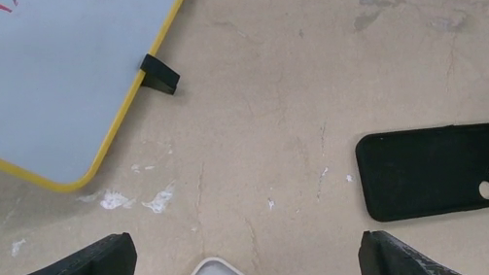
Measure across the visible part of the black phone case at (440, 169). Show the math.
True span ~ 7.6 cm
Opposite edges: (435, 128), (446, 213)
Apparent span = sqrt((446 - 435)**2 + (213 - 128)**2) = 86 px
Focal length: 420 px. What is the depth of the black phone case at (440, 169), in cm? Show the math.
Distance = focal length * true span / apparent span = 420 * 7.6 / 86 = 37.1 cm
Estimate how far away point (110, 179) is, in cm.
32.2
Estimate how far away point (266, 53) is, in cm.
36.6
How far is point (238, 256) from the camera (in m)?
0.327
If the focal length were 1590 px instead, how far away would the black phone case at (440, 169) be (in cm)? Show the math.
Distance = focal length * true span / apparent span = 1590 * 7.6 / 86 = 140.5 cm
